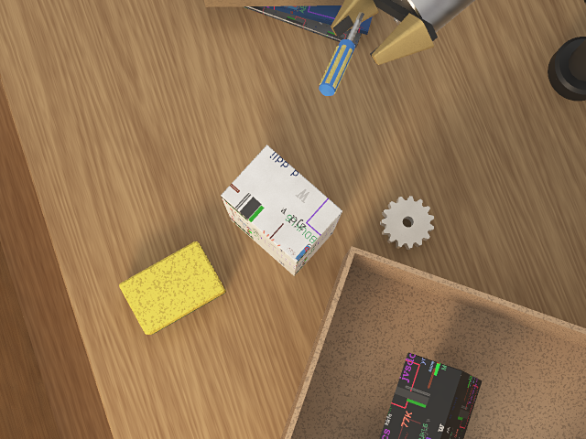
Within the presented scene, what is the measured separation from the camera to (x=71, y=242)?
1007 millimetres

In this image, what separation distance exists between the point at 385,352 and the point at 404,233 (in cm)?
13.4

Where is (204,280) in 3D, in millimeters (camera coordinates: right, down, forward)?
(-96, 66, 968)

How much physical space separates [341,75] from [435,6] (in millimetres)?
97

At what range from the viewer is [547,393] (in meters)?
0.986

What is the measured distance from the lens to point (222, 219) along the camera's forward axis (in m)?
1.012

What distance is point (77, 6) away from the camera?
104.5 cm

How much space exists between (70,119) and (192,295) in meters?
0.254

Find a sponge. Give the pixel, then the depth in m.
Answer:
(172, 288), 0.966 m

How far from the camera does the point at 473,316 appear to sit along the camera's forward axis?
0.997 meters

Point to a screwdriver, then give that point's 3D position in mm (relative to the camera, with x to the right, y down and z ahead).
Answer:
(340, 61), at (40, -135, 764)

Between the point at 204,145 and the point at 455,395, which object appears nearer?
the point at 455,395

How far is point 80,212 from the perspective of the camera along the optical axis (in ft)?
3.319

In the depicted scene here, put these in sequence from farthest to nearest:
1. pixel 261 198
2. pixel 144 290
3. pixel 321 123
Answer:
pixel 321 123 → pixel 144 290 → pixel 261 198

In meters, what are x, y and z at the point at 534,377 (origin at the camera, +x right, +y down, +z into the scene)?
(0.267, 0.175, 0.988)

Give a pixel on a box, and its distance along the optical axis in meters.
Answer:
[280, 209], 0.838 meters

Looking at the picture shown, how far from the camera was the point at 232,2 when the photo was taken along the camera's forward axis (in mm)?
1010

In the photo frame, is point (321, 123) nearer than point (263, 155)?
No

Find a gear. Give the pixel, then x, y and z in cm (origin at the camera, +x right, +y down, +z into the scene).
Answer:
(415, 218), at (13.6, -0.2, 99.5)

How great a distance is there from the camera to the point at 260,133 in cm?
102.6

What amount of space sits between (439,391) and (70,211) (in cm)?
45.4
